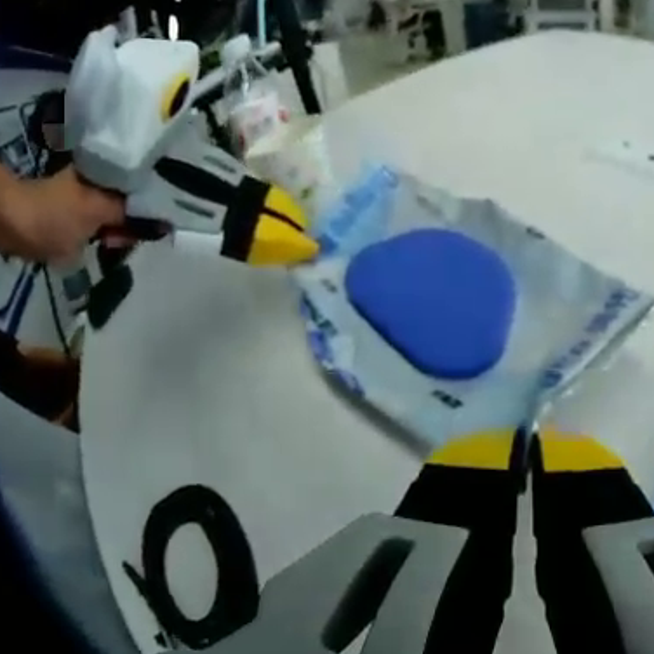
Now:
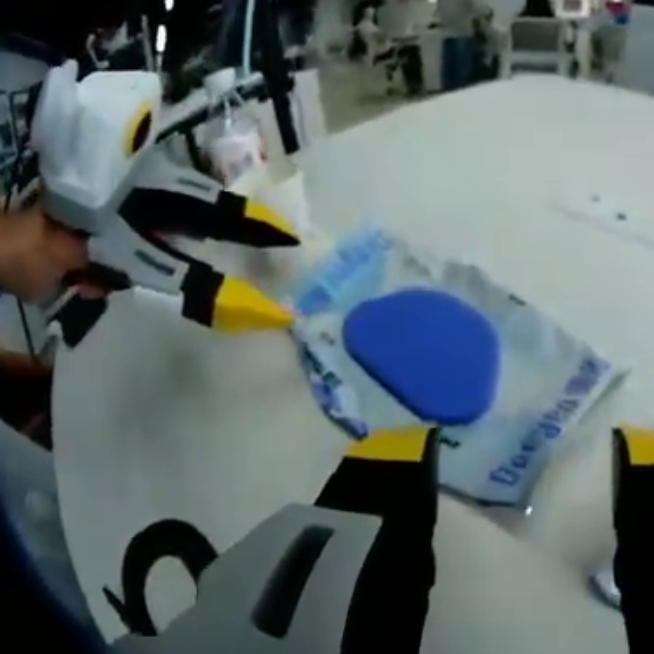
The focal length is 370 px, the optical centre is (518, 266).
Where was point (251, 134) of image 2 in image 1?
[270, 97]
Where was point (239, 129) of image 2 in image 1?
[257, 93]
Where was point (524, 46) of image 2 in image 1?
[548, 5]
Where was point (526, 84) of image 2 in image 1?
[551, 37]
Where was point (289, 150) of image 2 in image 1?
[310, 112]
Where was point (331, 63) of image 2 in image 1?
[350, 35]
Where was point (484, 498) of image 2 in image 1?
hidden
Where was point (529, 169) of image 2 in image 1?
[557, 116]
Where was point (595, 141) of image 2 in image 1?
[623, 89]
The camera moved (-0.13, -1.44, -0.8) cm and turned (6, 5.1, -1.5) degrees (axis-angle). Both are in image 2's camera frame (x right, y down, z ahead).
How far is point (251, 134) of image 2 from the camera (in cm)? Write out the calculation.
Match in image 1: (270, 97)
Lens distortion: too large to triangulate
Depth by eye ≈ 25.9 cm
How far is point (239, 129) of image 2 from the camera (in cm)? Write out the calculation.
Match in image 1: (257, 93)
Lens distortion: too large to triangulate
Depth by eye ≈ 24.7 cm
